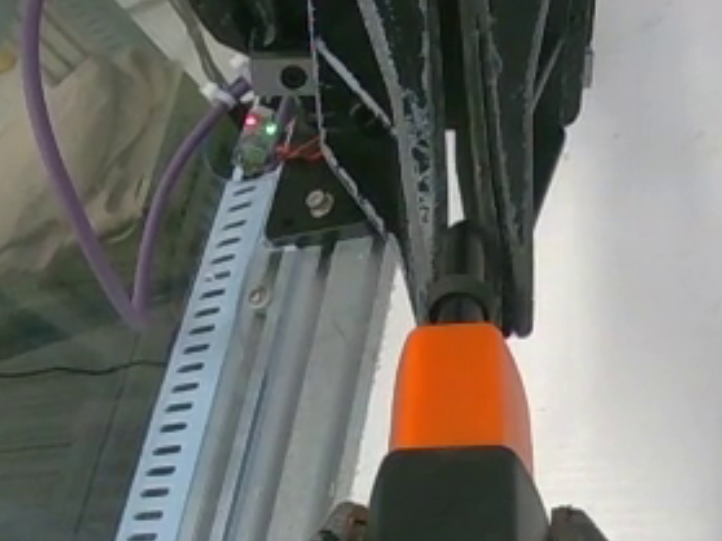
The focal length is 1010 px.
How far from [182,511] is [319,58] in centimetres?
28.8

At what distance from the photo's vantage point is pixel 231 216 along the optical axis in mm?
562

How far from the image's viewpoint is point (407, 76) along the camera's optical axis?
181mm

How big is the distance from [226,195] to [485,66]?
0.406 m

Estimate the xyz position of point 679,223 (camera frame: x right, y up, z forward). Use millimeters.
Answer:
(129, 19, 403)

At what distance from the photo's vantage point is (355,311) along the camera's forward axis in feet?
1.550

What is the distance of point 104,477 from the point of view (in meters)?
0.503

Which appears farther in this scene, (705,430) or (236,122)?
(236,122)

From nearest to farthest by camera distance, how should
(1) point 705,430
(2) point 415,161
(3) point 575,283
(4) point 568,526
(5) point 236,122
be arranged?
(4) point 568,526 → (2) point 415,161 → (1) point 705,430 → (3) point 575,283 → (5) point 236,122

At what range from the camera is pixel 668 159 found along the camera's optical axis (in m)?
0.424

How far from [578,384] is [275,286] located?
0.181 metres

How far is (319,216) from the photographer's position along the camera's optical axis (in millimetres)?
512

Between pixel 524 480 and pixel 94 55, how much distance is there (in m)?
1.016

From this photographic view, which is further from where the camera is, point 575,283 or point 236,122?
point 236,122

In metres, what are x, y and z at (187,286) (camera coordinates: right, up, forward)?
(-0.091, -0.010, 0.553)

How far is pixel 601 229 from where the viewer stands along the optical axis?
1.384 ft

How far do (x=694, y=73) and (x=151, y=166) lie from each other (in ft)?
2.054

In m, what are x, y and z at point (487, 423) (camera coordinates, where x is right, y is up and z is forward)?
(0.016, -0.019, 0.123)

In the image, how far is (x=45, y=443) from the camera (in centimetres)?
54.5

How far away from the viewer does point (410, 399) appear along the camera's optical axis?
12.9cm

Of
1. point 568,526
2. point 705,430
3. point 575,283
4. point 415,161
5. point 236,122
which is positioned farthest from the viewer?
point 236,122

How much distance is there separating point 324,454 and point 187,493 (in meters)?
0.073
